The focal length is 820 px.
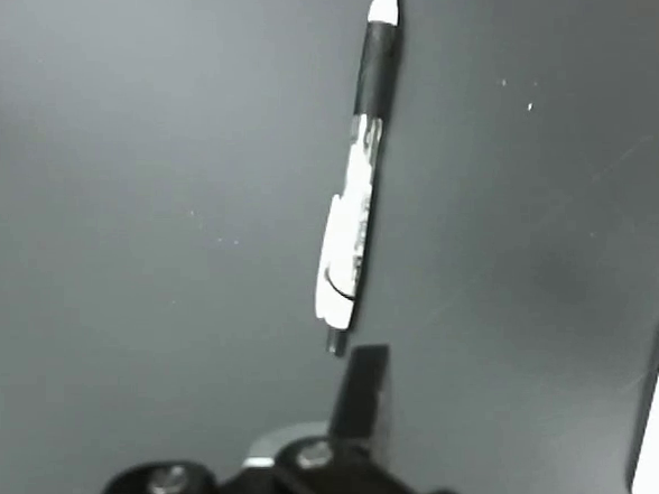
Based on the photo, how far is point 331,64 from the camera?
12.39 inches

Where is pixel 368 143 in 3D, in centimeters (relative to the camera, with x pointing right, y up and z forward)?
(1.5, 3.8, 30.7)

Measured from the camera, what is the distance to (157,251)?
0.32m

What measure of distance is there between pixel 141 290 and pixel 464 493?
141 mm

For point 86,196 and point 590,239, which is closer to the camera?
point 590,239

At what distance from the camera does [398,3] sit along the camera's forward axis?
0.31 m

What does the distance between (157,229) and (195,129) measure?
4.0 centimetres

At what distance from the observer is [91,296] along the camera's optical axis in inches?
12.79

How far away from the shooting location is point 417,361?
0.30 metres

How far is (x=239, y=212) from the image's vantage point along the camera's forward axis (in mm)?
316

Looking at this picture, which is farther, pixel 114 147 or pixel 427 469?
pixel 114 147

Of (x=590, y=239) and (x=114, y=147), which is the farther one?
(x=114, y=147)

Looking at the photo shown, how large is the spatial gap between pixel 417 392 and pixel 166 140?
5.25 inches

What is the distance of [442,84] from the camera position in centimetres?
30.5

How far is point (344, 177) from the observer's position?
0.31 m

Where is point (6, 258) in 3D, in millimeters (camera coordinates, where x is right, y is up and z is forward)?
(-119, -5, 333)

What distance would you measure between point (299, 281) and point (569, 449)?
0.12m

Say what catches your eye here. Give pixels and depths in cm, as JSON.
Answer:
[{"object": "black desk", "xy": [76, 300], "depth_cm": 32.6}]
